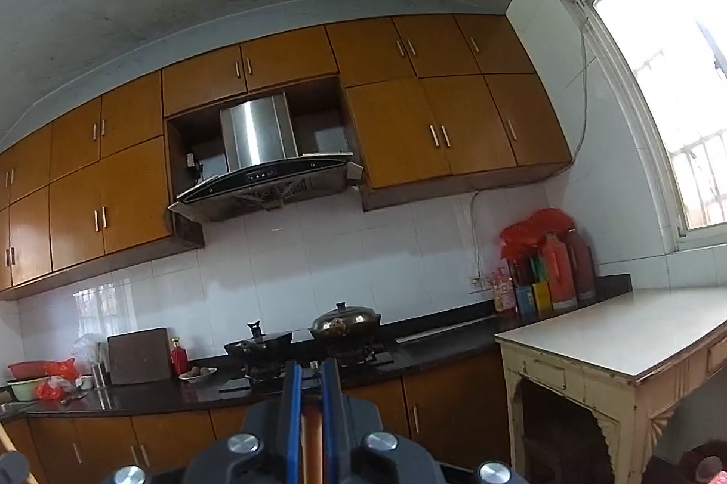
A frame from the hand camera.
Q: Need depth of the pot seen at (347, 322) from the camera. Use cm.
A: 148.2
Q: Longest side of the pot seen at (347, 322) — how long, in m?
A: 0.274
